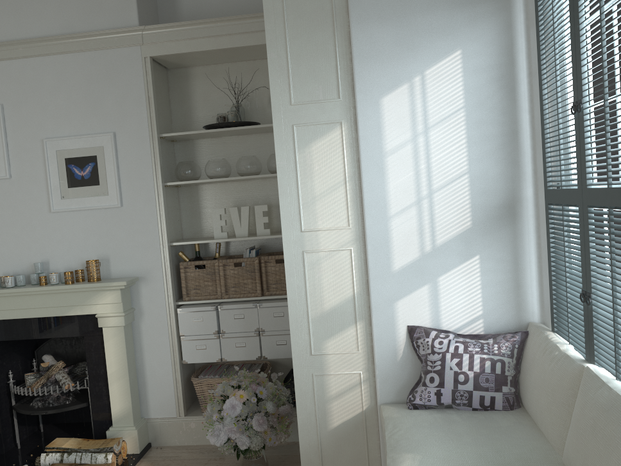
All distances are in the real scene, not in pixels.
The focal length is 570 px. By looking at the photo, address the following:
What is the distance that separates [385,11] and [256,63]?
1636 millimetres

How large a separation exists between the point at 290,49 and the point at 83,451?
2730 mm

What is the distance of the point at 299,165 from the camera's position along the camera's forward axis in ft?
8.97

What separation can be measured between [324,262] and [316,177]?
0.41 metres

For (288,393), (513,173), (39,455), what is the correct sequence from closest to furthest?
(513,173)
(288,393)
(39,455)

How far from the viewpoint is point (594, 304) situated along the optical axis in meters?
1.96

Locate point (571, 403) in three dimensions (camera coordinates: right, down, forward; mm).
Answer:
(919, 599, 1993)

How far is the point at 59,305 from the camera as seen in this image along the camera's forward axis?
12.3 feet

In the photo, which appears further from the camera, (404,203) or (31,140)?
(31,140)

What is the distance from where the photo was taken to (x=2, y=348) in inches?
157

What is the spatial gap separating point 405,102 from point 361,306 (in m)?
0.98

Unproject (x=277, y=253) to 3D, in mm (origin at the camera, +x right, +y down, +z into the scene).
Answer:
(-237, 145, 4089)

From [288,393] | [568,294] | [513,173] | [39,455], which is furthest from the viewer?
[39,455]

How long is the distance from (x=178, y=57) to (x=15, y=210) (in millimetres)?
1536

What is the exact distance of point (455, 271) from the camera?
2.66 m

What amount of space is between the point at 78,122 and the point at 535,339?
3.12 m

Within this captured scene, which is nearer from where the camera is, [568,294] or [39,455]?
[568,294]

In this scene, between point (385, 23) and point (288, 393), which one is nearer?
point (385, 23)

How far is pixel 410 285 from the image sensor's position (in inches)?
106

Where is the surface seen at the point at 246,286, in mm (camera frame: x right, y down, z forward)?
(-437, 363, 3854)

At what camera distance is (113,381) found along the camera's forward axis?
3.77 metres

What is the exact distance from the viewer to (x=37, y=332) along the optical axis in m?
3.83

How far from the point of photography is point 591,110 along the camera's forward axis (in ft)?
6.80
